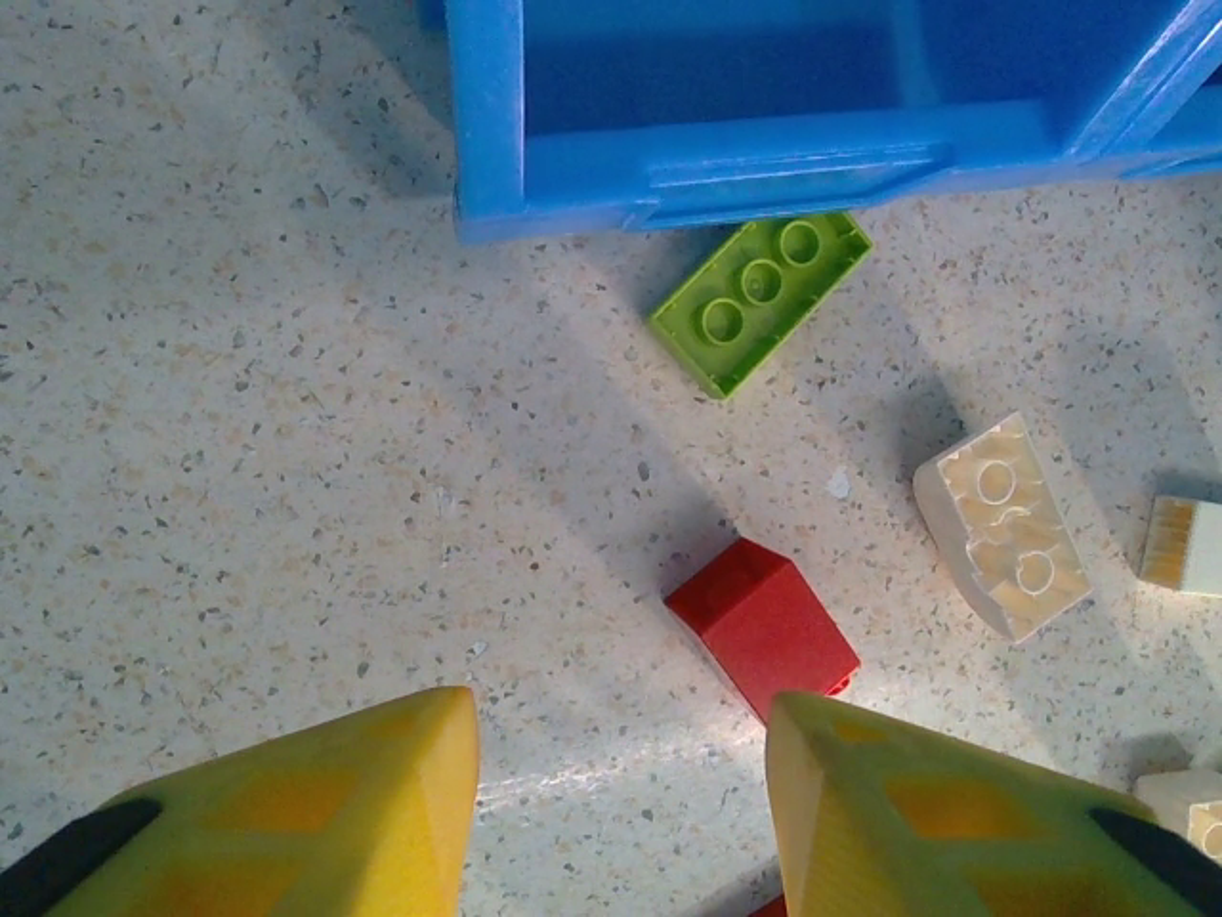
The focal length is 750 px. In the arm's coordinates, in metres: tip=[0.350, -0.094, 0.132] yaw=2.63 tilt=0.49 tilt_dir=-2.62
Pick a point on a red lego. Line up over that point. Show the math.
Red lego: pixel (764, 627)
Where the gripper would land: (511, 557)
Gap right in the image ≈ 0.062 m
Gap up in the image ≈ -0.016 m
Image right, in the arm's axes = (cos(yaw), sin(yaw)) = (cos(2.63), sin(2.63)) = (-0.872, 0.490)
Image up, in the arm's axes = (-sin(yaw), cos(yaw)) = (-0.490, -0.872)
Move = gap right × image right + gap up × image up = 0.062 × (-0.872, 0.490) + (-0.016) × (-0.490, -0.872) = (-0.046, 0.044) m
Target = tip + move = (0.350, -0.094) + (-0.046, 0.044) = (0.304, -0.050) m
Length of the move = √((-0.046)² + 0.044²) = 0.064 m
Lined up already (within 0.02 m)? 0.064 ≥ 0.02, so no
